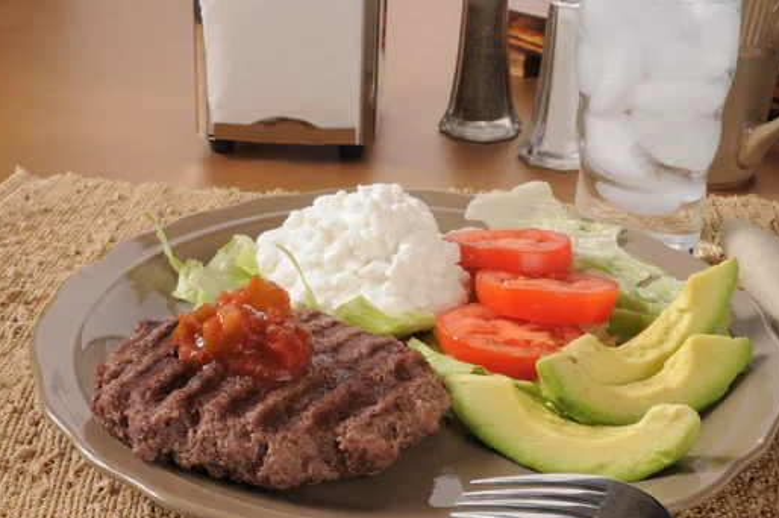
Along the camera's viewing axis, the avocado slice @ (569, 438) is 20.6 inches out.
End to end, the grilled beef patty spans about 4.6 inches.
The vector from the tomato slice @ (500, 340) to the cottage cheese @ (367, 253) has a length of 2.7 inches.
Looking through the camera, the cottage cheese is about 24.5 inches away.
Lengthwise, the cottage cheese comes in at around 3.3 inches.
